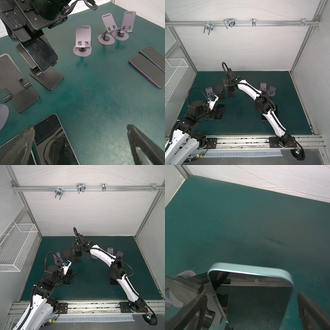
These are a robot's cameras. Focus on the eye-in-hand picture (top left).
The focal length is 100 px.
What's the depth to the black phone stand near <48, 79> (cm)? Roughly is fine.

33 cm.

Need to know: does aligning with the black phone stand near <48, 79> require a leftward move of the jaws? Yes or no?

Yes.

